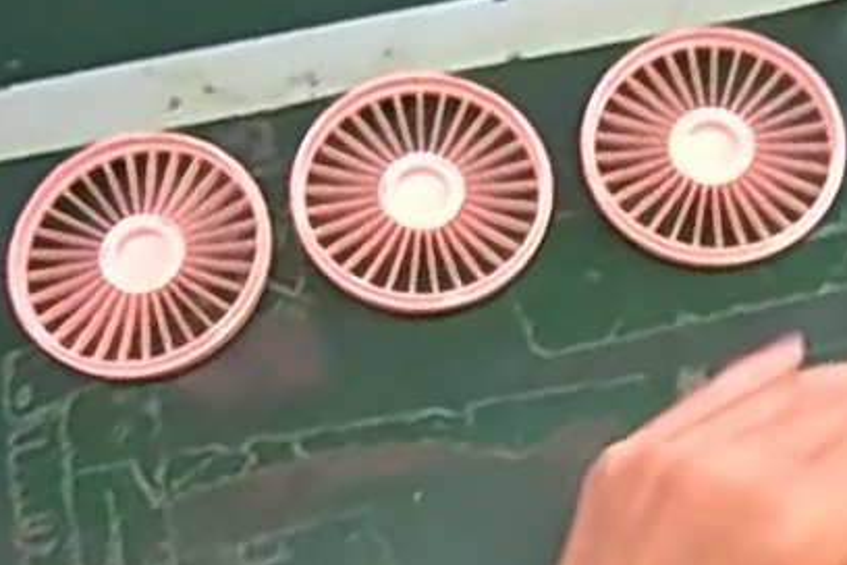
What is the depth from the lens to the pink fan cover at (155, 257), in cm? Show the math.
Opposite edges: (6, 252), (273, 252)
Actual span across the view: about 9.3 cm
Apparent span = 273 - 6 = 267 px
Focal length: about 1340 px
Depth = focal length * actual span / apparent span = 1340 * 9.3 / 267 = 46.7 cm
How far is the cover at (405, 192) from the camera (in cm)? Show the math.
Opposite edges: (289, 192), (553, 192)
Actual span across the view: about 9.3 cm
Apparent span = 553 - 289 = 264 px
Depth = focal length * actual span / apparent span = 1340 * 9.3 / 264 = 47.2 cm
